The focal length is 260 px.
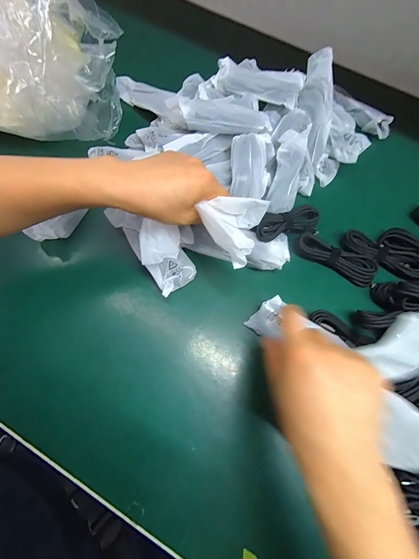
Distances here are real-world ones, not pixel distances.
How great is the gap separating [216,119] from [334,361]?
32.5 centimetres

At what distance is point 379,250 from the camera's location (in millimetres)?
358

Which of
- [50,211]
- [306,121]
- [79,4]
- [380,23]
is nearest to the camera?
[50,211]

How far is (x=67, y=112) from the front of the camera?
36.0 centimetres

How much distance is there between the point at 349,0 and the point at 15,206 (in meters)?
1.451

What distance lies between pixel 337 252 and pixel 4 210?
1.201ft

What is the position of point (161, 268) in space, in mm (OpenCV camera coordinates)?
(-59, -14, 320)

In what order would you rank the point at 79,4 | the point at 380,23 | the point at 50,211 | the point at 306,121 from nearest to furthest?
the point at 50,211 → the point at 79,4 → the point at 306,121 → the point at 380,23

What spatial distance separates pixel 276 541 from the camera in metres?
0.253

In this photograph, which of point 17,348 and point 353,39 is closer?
point 17,348

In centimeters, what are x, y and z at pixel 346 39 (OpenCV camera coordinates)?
(58.2, -101.4, 111.2)

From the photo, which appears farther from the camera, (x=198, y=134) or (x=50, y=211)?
(x=198, y=134)

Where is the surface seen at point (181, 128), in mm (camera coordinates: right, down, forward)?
(-41, -218, 379)

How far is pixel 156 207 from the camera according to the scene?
0.825ft

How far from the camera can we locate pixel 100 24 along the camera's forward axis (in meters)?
0.341

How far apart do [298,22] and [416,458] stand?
1.460 m

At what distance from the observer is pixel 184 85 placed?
439 mm

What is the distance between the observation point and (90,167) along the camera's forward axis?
23.1cm

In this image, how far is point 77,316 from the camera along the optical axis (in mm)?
367

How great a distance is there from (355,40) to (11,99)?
1.422 m

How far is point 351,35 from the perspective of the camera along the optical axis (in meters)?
1.098

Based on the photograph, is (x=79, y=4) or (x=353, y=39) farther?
(x=353, y=39)

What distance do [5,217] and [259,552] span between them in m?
0.383
